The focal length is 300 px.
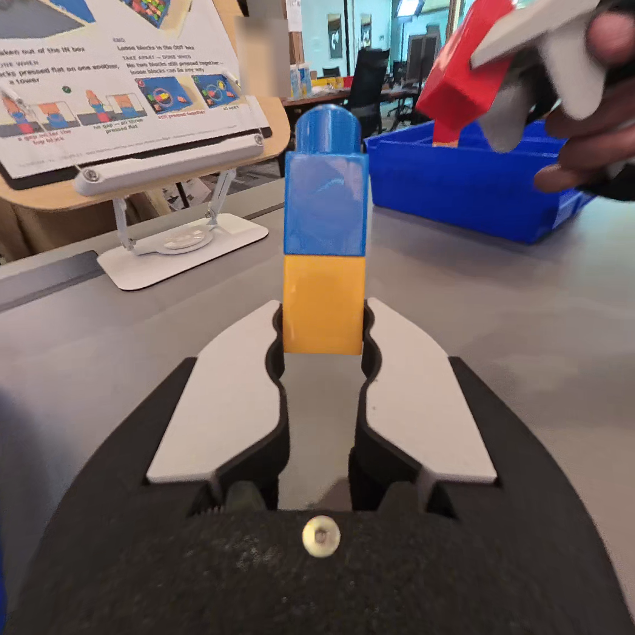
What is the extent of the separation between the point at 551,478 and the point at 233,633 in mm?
62

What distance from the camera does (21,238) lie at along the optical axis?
1161mm

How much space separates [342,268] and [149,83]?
14.72 inches

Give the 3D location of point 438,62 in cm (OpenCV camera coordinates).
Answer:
(6.8, -14.2, 17.2)

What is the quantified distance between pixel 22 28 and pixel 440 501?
1.538 ft

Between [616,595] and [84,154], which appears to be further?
[84,154]

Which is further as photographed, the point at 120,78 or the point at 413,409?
the point at 120,78

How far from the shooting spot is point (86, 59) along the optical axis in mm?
311

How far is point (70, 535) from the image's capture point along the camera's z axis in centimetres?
5.3

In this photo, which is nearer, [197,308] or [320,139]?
[320,139]

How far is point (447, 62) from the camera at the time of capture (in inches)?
6.25

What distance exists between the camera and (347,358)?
0.256 m

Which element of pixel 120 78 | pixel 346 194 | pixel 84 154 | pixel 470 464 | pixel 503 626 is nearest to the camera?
pixel 503 626

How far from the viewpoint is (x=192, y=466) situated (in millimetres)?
63

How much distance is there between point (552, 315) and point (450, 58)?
0.739 feet

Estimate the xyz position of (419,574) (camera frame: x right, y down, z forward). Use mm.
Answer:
(15, 38, 43)

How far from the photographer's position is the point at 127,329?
0.325 metres

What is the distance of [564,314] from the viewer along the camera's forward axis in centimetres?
26.8

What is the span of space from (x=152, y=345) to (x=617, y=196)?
0.393 m

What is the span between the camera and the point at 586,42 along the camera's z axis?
15.0 cm

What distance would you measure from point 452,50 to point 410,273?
0.214m

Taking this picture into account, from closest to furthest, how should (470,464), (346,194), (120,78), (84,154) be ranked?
(470,464) → (346,194) → (84,154) → (120,78)

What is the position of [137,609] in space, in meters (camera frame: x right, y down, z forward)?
(-0.025, 0.040, 0.041)
